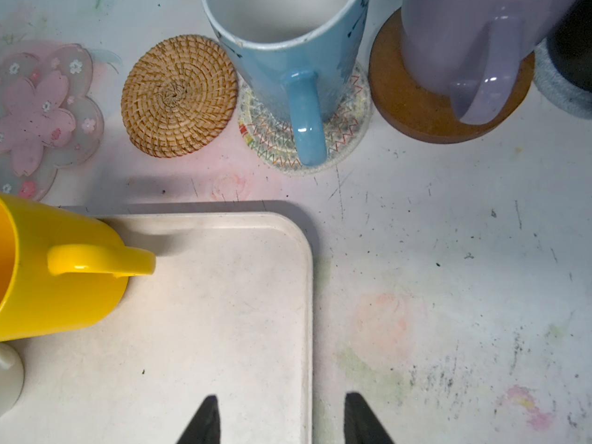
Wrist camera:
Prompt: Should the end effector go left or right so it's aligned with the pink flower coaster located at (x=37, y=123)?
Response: Left.

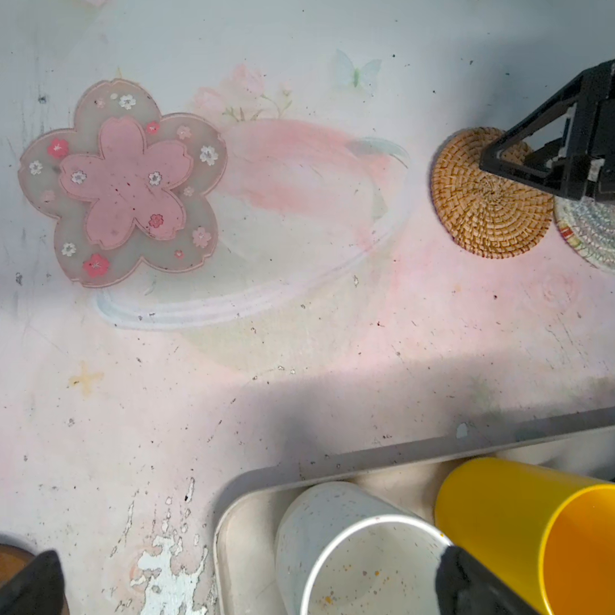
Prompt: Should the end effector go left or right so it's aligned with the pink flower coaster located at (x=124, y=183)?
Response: Left.

